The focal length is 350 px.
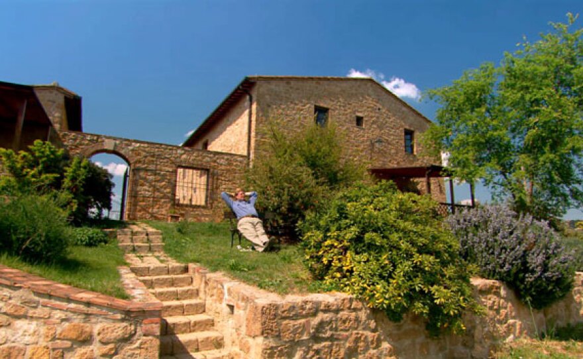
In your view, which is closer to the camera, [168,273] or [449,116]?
[168,273]

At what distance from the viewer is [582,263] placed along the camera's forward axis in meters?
7.91

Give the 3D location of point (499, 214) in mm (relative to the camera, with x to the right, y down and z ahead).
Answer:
(3547, 603, 6043)

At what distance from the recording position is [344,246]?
453 cm

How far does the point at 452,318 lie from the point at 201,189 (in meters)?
11.9

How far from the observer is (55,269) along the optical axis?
4.19 m

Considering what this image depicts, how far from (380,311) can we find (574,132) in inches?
445

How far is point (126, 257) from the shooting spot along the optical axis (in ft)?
20.0

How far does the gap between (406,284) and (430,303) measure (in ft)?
1.53

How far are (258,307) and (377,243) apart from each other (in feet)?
5.48

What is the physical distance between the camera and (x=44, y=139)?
11.4 metres

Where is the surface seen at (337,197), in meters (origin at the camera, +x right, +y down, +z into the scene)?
(0.69, 0.26, 5.34)

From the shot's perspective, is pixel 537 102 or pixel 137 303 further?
pixel 537 102

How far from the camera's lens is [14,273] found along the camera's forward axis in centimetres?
330

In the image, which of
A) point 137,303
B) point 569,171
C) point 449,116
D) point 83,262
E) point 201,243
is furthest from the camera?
point 449,116

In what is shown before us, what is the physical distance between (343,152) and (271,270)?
1040 cm

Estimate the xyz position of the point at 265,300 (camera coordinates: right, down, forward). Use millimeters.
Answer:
(-248, 1174, 3447)

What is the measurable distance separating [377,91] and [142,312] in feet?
50.6

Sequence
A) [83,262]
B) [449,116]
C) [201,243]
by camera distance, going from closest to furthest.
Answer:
[83,262] → [201,243] → [449,116]

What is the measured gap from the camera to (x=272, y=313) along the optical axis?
11.0 feet

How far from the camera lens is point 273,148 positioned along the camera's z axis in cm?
1127

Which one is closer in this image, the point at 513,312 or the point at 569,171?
the point at 513,312

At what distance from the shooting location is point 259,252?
6.40 m
